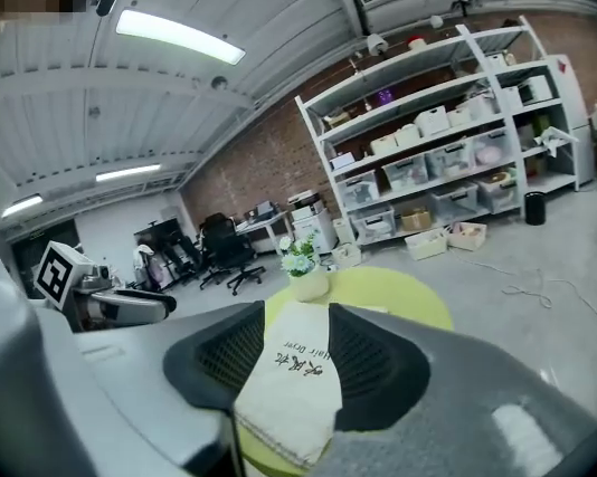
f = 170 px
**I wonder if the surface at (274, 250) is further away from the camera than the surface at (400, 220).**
yes

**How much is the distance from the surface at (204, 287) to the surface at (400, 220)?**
approximately 3.35 m

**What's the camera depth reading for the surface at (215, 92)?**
approximately 1.65 m

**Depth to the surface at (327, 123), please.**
approximately 1.99 m

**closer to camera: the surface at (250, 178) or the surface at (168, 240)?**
the surface at (250, 178)

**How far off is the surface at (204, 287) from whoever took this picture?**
approximately 2.90 m

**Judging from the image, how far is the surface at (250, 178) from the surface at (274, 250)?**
approximately 1.49 m

